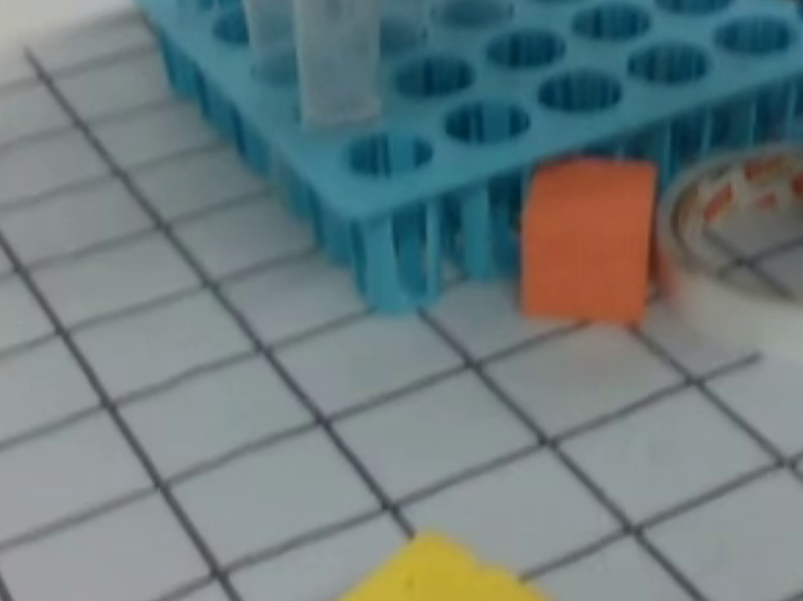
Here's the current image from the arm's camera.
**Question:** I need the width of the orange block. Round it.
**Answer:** Looks like 4 cm.

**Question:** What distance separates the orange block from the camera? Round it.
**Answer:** Estimated at 48 cm.

